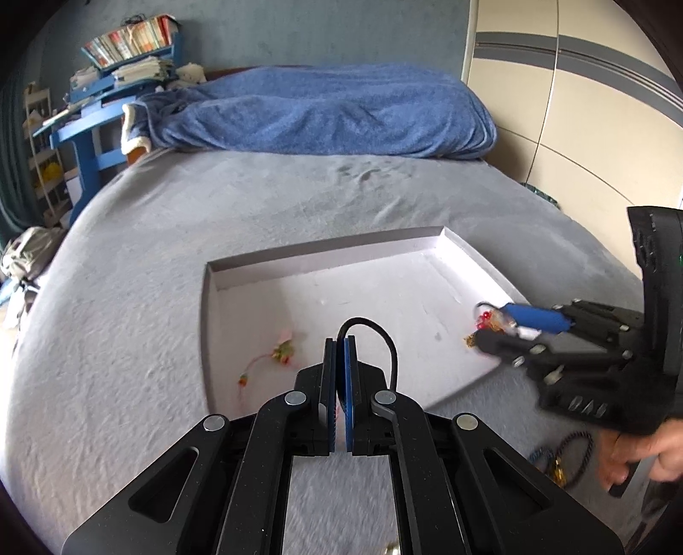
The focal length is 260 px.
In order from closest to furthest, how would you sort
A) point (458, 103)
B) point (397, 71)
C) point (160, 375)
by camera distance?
point (160, 375) < point (458, 103) < point (397, 71)

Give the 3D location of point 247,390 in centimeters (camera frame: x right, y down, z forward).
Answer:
(-7.0, 8.1, 17.6)

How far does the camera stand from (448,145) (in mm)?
784

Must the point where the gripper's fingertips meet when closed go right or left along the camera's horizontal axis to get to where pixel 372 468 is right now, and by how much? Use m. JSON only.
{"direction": "right", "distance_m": 0.021}

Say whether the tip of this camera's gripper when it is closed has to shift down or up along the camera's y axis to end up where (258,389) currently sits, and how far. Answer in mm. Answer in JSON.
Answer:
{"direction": "down", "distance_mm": 45}

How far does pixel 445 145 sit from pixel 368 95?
34.0 cm

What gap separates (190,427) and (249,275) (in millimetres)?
159

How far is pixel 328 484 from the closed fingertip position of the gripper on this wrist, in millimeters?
95

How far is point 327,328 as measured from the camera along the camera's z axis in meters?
0.23

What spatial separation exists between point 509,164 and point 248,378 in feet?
5.78

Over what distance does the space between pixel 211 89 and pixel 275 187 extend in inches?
32.44

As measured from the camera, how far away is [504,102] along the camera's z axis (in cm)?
114.8

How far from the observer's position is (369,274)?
0.952 ft

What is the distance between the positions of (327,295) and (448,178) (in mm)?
581

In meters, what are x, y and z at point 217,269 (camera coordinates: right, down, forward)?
(-0.122, -0.012, 0.239)

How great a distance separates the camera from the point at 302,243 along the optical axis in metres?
0.26

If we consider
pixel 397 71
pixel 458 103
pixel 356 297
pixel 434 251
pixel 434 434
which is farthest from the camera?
pixel 397 71

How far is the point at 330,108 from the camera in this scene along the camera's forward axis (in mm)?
732

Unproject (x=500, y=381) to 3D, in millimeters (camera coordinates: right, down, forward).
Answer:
(145, 90, 195)

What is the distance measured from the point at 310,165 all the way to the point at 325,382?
2.049 feet

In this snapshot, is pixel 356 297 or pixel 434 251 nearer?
pixel 356 297

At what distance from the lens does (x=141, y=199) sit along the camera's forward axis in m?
0.41

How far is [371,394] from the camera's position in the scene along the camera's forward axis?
0.08 meters

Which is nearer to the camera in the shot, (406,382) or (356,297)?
(406,382)

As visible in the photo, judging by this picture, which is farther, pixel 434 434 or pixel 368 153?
pixel 368 153

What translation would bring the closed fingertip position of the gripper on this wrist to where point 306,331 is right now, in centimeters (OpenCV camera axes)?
(-3.0, 0.8, 9.6)

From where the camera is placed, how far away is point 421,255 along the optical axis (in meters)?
0.33
